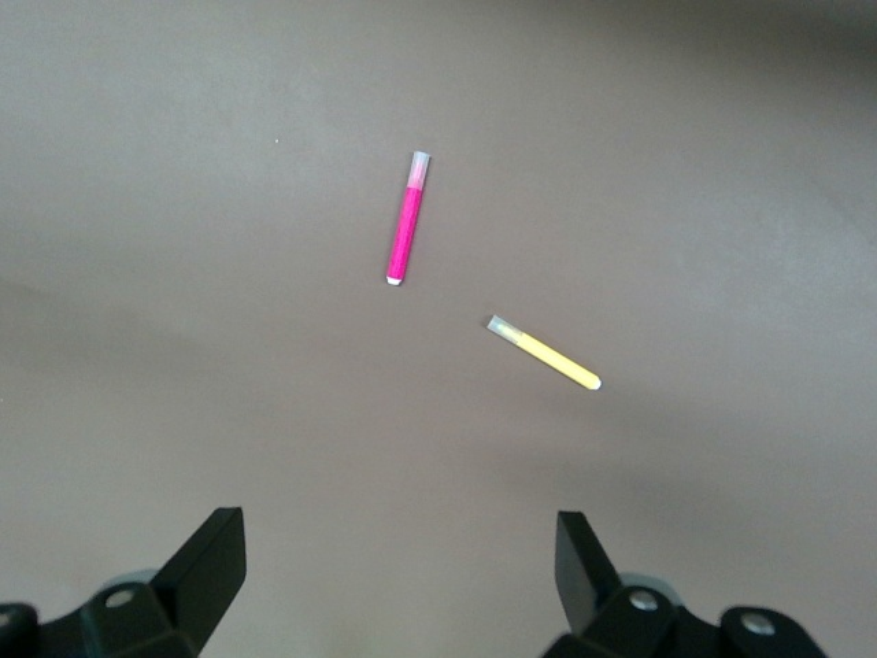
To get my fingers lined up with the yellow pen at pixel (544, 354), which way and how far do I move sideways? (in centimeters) Right: 12.1 cm.
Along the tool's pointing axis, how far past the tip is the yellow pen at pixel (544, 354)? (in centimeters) 38.8 cm.
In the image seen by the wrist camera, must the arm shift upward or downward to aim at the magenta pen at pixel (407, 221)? Up.
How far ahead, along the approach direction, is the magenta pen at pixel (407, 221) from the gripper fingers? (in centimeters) 38.6 cm.
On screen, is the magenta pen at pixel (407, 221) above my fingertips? Yes.
